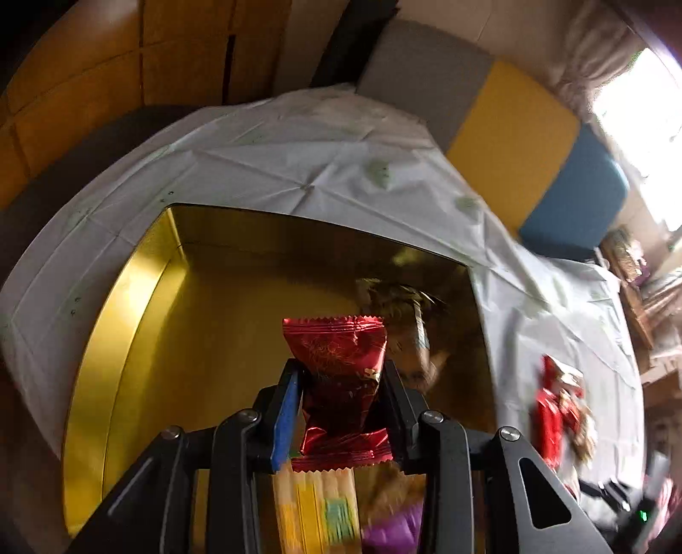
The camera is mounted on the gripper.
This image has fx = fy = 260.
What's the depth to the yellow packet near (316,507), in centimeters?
It's roughly 11.8cm from the lens.
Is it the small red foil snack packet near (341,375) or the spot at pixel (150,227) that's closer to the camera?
Looks like the small red foil snack packet near (341,375).
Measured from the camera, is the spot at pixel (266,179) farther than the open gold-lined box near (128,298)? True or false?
true
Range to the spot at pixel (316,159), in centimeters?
It's 32.5cm away.
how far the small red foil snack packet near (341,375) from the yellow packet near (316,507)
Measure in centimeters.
9.8cm
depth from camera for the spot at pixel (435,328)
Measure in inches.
Close to 7.5in.
